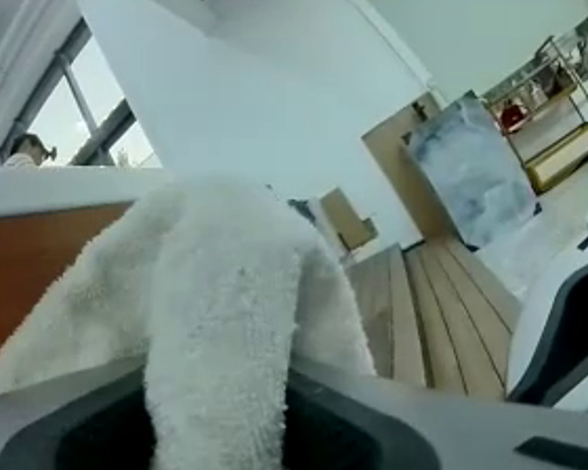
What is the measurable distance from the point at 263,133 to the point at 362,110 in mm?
898

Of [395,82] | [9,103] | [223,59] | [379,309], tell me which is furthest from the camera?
[9,103]

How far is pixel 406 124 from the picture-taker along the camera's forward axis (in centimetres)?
249.2

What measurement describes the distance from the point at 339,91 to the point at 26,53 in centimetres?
499.2

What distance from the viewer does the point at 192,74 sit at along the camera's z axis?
9.455ft

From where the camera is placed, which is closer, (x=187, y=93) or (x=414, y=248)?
(x=414, y=248)

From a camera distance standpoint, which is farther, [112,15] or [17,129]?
[17,129]

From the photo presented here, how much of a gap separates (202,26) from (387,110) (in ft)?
6.246

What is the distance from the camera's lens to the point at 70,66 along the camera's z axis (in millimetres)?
3699

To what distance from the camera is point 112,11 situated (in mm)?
2966

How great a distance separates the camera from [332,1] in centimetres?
242.8

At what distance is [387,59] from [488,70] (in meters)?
0.868

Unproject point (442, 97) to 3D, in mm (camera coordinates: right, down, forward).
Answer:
(1203, -1040, 2366)

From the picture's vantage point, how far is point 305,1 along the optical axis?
2.478 metres

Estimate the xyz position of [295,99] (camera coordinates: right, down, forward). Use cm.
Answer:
(4.4, -119.9, 270.5)

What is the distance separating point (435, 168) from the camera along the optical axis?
6.512ft

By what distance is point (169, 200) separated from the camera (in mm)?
91

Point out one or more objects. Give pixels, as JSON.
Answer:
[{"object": "cloth", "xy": [219, 317]}]
